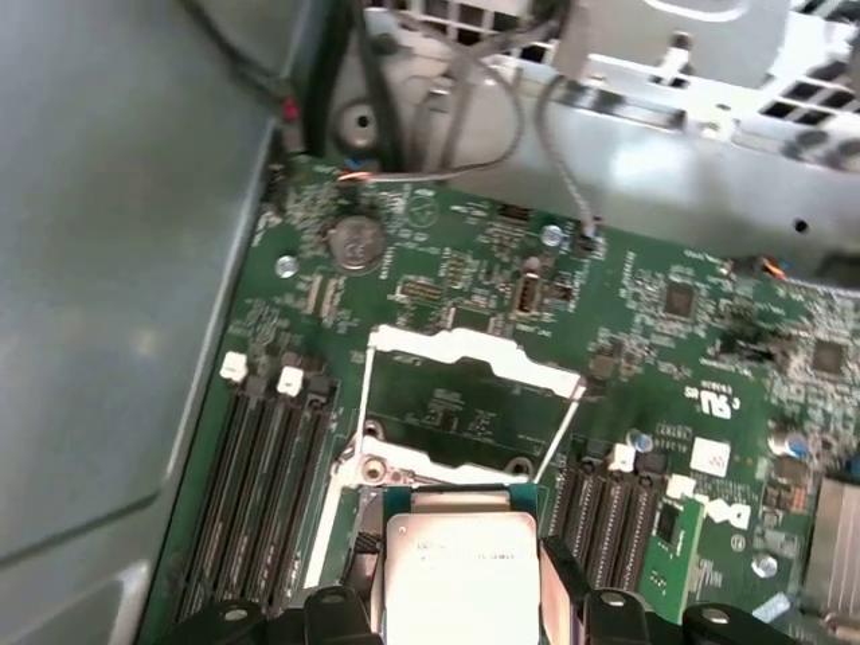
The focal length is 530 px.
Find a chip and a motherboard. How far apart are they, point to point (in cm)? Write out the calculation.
Chip: pixel (679, 292), depth ≈ 19.9 cm
Motherboard: pixel (712, 429), depth ≈ 19.4 cm
Difference in the image plane ≈ 5.2 cm
Depth difference = 19.9 - 19.4 = 0.5 cm
Distance = √(difference in the image plane² + depth difference²) = √(5.2² + 0.5²) = 5.2 cm
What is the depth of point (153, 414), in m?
0.168
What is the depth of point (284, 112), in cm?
17.8
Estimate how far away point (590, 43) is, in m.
0.124
